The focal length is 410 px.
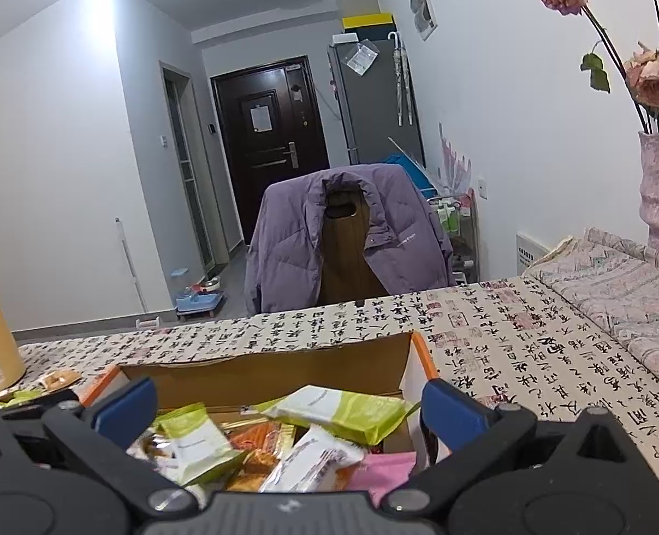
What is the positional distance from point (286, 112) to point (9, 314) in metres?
3.68

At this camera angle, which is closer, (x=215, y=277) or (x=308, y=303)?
(x=308, y=303)

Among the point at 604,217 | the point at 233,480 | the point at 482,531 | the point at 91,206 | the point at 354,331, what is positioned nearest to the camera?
the point at 482,531

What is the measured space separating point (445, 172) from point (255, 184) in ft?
9.30

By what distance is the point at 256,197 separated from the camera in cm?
478.6

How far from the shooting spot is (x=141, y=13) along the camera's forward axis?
269.9cm

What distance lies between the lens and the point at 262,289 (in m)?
1.22

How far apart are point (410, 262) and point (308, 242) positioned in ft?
1.00

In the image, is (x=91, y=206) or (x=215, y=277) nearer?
(x=91, y=206)

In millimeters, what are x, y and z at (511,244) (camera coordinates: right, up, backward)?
(756, 101, -1568)

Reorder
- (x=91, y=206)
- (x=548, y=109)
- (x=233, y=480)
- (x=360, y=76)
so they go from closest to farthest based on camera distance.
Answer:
(x=233, y=480)
(x=548, y=109)
(x=91, y=206)
(x=360, y=76)

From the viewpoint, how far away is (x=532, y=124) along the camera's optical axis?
117.3 cm

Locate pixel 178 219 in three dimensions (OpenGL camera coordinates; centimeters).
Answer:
(-124.0, 40.8, -318.2)

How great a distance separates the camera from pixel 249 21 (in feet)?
12.92

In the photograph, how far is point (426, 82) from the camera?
239.6 centimetres

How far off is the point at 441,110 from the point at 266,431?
227.0cm

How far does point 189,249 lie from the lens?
10.872ft

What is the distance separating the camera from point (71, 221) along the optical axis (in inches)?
102.29

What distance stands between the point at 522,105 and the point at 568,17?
45.2 centimetres

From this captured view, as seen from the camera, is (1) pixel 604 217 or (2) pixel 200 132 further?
(2) pixel 200 132

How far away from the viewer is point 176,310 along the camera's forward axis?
2825 mm

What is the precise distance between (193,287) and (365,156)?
1707 millimetres

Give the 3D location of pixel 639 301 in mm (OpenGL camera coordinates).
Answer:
(445, -41, -454)
